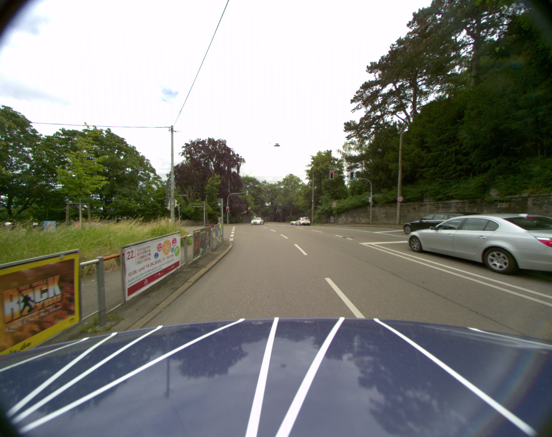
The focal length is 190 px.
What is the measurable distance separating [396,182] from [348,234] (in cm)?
1296

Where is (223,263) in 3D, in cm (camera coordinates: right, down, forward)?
(-201, 160, 722)

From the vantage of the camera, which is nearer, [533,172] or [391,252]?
[391,252]

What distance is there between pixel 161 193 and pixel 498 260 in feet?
102

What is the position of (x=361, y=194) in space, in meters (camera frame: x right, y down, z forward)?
(12.19, -3.74, 28.02)

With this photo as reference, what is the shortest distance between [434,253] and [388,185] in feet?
64.5

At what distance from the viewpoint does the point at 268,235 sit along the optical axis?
1722 cm

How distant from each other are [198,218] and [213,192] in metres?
5.31

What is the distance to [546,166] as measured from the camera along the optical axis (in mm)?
9809

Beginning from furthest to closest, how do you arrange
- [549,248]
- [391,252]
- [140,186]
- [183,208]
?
[183,208], [140,186], [391,252], [549,248]

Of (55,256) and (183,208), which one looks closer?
(55,256)

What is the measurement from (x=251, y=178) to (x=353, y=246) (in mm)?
44483

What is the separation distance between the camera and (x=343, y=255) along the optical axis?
8.20 meters

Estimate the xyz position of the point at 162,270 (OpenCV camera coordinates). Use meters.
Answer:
(-2.45, 1.05, 4.13)

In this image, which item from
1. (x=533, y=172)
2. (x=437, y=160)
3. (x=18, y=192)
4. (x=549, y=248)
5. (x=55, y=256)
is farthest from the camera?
(x=18, y=192)

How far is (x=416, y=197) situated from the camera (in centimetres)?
1896

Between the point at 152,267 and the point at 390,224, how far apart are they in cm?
2380

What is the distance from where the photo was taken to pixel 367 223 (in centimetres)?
2468

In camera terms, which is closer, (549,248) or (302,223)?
(549,248)

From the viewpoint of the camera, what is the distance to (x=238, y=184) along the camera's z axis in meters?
41.6

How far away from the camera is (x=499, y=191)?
467 inches

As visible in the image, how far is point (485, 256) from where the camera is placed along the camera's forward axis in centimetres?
509

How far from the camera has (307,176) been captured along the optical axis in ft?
155
